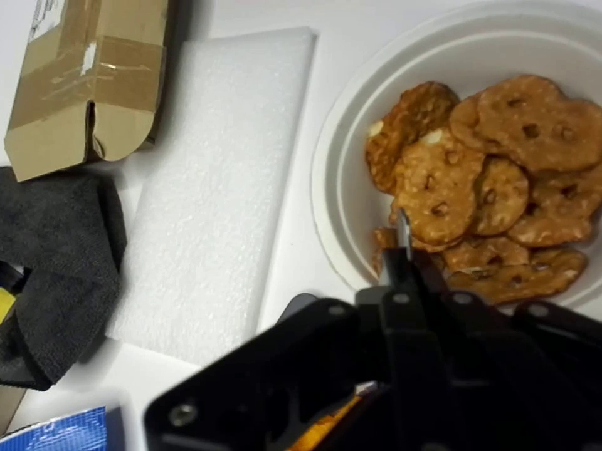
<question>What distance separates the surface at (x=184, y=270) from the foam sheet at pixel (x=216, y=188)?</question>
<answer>2.3 inches</answer>
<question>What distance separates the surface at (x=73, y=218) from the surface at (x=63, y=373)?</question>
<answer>4.1 inches</answer>
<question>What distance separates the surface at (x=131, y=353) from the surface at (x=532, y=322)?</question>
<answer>11.0 inches</answer>
